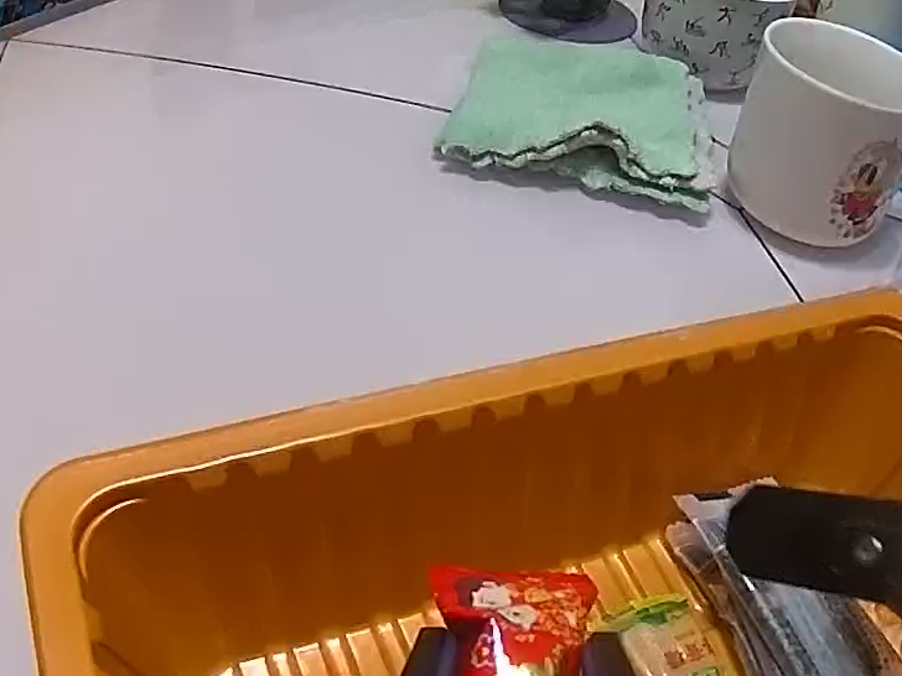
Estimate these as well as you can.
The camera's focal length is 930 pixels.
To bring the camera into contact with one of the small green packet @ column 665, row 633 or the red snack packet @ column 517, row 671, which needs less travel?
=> The red snack packet
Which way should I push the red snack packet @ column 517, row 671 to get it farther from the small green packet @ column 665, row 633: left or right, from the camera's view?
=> Left
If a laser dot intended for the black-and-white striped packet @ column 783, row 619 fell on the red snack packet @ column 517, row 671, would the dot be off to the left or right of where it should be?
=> Left
